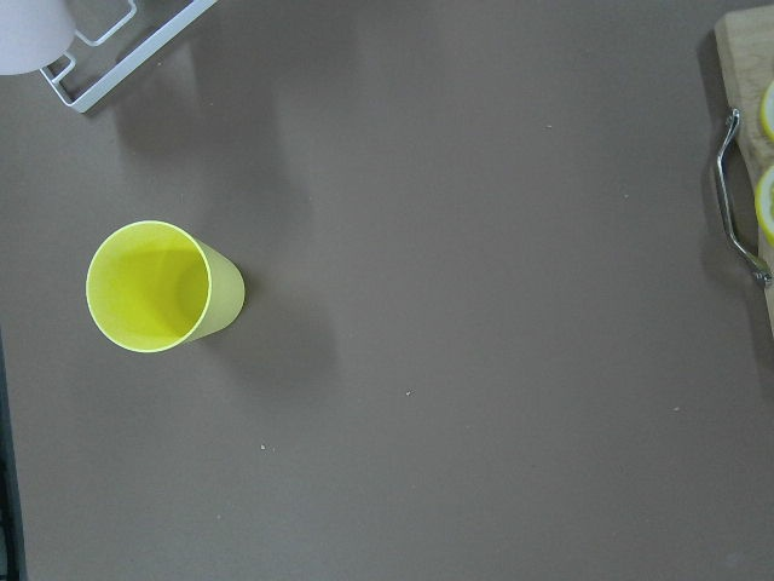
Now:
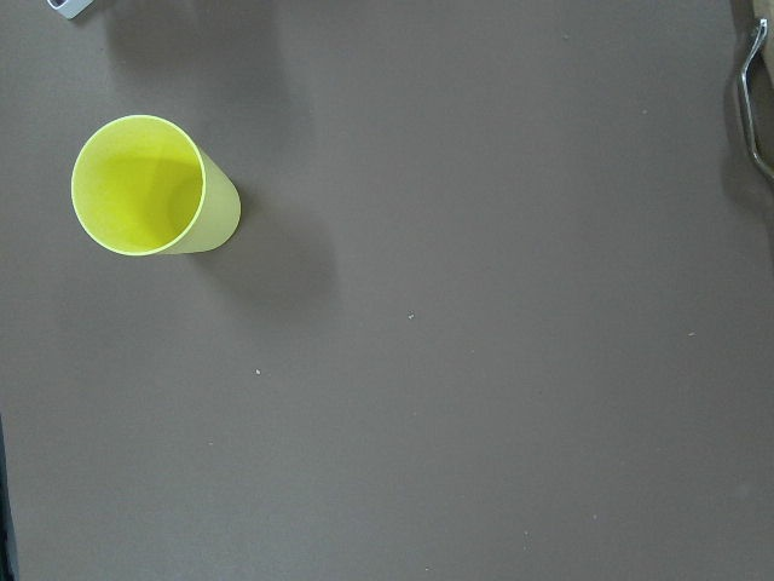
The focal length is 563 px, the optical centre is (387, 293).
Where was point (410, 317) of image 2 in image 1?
[407, 394]
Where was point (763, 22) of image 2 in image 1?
[736, 112]
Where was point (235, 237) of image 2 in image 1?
[240, 317]
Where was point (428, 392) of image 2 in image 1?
[425, 466]
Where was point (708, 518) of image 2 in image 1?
out of view
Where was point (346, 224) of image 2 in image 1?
[344, 305]
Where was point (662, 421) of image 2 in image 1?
[650, 493]
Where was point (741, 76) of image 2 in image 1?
[717, 161]
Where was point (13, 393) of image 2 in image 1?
[31, 468]
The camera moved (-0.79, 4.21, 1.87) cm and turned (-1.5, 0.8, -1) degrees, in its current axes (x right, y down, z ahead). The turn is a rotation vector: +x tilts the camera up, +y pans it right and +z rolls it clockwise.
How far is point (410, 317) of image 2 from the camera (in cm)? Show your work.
Same point in image 1: (407, 394)
Lens distortion: small
Without the rotation = (407, 394) rotated by (1.5, -0.8, 1) degrees = (397, 379)
Parallax in y = 379 - 317 = 62 px
Pixels from centre = 379 - 293 = 86 px
Depth = (focal length × move down - pixels from centre × move ahead) / parallax = (563 × 4.21 - 86 × 1.87) / 62 = (2370.23 - 160.82) / 62 = 2209.41 / 62 = 35.6 cm
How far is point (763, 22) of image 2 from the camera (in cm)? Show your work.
Same point in image 1: (736, 112)
Lens distortion: small
Without the rotation = (736, 112) rotated by (1.5, -0.8, 1) degrees = (731, 103)
Parallax in y = 103 - 22 = 81 px
Pixels from centre = 103 - 293 = -190 px
Depth = (focal length × move down - pixels from centre × move ahead) / parallax = (563 × 4.21 - (-190) × 1.87) / 81 = (2370.23 - (-355.3)) / 81 = 2725.53 / 81 = 33.6 cm
